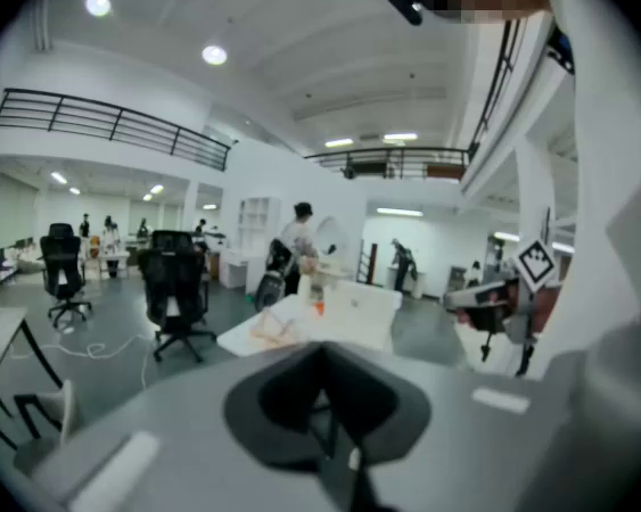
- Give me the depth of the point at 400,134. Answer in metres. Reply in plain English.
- Around 5.21 m.
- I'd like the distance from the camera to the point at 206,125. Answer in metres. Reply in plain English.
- Approximately 3.79 m.
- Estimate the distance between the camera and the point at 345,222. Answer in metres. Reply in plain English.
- Around 2.62 m.
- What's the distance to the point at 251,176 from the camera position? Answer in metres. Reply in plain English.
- It's about 3.64 m away.
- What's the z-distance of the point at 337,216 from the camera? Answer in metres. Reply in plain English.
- It's roughly 2.67 m from the lens.
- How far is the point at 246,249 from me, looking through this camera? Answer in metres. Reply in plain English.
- Around 3.44 m.
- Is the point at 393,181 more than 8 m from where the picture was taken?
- no
